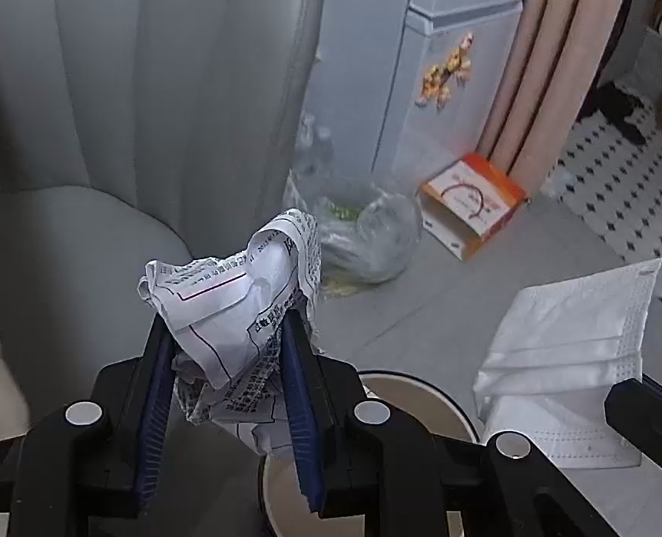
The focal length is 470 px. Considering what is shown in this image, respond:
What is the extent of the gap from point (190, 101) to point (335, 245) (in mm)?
548

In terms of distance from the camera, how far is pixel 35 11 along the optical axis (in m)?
0.42

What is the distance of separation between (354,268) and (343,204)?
0.445 feet

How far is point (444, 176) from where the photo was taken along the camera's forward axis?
1.23 m

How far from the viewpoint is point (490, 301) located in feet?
3.77

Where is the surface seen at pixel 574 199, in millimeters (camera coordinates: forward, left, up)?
(1461, -850, 200)

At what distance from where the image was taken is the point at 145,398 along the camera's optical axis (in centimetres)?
8.4

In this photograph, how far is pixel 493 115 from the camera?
1.25 m

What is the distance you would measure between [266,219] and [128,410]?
0.33m

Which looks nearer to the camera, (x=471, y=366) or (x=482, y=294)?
(x=471, y=366)

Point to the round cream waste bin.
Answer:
[409, 406]

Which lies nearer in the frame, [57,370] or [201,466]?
[57,370]

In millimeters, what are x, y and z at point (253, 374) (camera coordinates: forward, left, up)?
(113, 18, -26)

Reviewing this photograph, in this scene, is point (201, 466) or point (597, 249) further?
point (597, 249)

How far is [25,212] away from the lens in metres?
0.53

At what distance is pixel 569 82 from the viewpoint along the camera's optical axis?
101.5cm

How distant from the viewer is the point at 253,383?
0.374 feet

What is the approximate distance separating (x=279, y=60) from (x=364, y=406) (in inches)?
11.16
